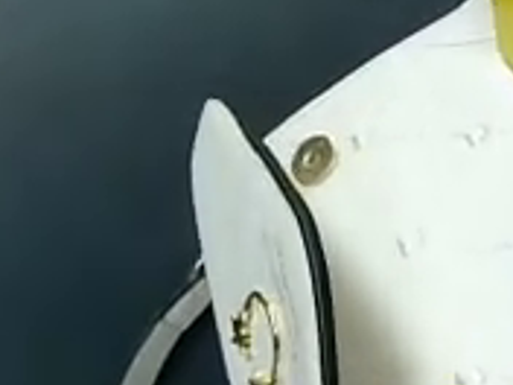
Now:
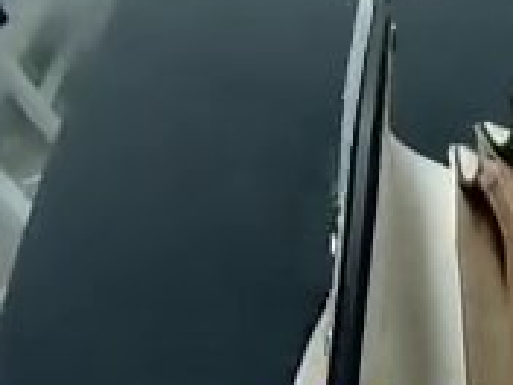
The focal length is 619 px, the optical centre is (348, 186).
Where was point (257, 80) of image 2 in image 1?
[95, 89]
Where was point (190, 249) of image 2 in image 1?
[52, 278]
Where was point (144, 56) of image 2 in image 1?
out of view
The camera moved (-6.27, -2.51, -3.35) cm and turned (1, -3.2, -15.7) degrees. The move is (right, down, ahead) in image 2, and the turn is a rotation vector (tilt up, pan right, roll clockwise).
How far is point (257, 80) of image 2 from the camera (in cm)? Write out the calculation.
In image 1: (95, 89)
Lens distortion: too large to triangulate
Estimated depth ≈ 44.3 cm
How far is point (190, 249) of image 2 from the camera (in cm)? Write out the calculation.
In image 1: (52, 278)
Lens distortion: too large to triangulate
Estimated depth ≈ 35.7 cm
